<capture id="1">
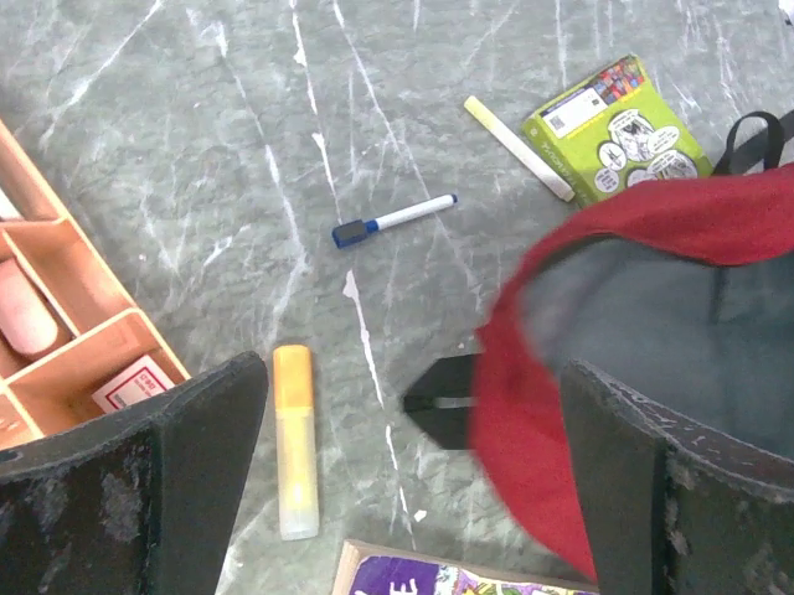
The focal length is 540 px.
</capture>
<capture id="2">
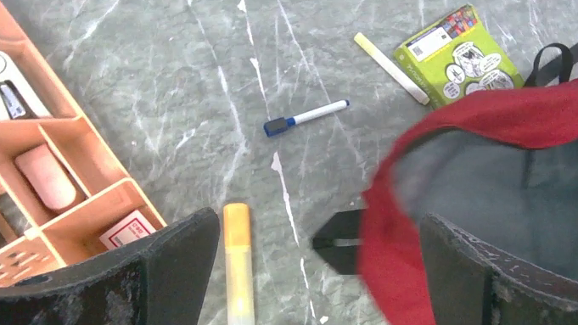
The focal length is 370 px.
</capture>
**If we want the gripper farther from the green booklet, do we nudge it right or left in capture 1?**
left

